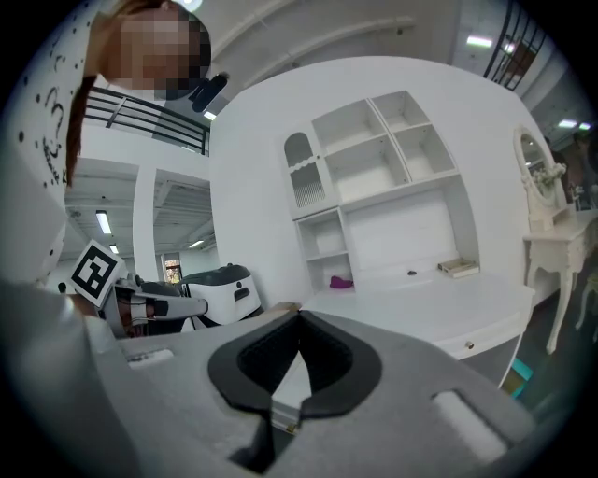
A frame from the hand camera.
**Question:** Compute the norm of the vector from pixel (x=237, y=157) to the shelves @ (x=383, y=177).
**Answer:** roughly 156.7 centimetres

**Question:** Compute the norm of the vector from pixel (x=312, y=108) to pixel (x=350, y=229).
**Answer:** roughly 115.6 centimetres

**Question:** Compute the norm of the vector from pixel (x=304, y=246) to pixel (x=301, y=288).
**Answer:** roughly 44.7 centimetres

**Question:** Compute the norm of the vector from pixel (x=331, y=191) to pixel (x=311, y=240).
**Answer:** roughly 36.9 centimetres

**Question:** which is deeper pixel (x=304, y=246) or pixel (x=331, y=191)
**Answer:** pixel (x=304, y=246)

